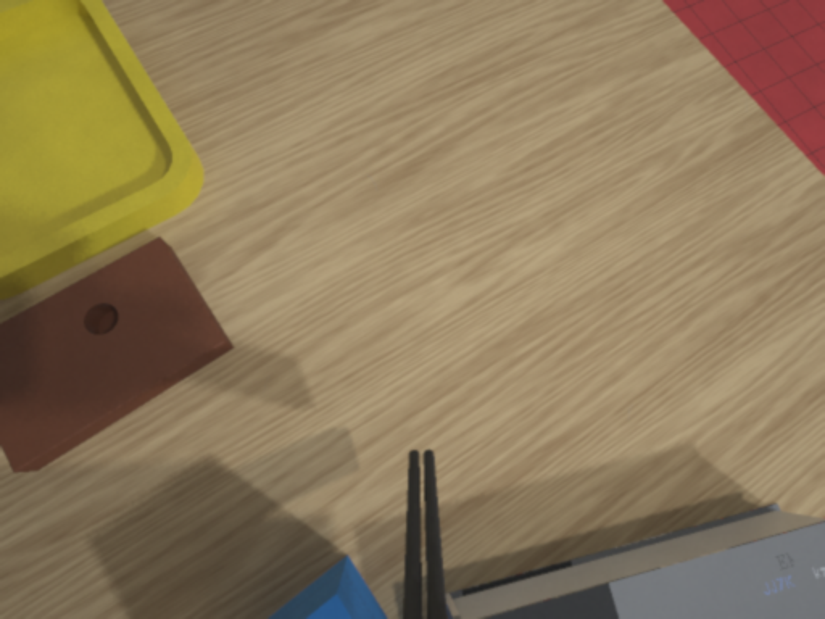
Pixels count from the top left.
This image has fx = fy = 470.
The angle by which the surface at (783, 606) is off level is 0 degrees.
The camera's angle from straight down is 17 degrees.
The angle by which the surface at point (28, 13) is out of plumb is 1 degree.
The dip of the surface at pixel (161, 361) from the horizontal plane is 0 degrees.
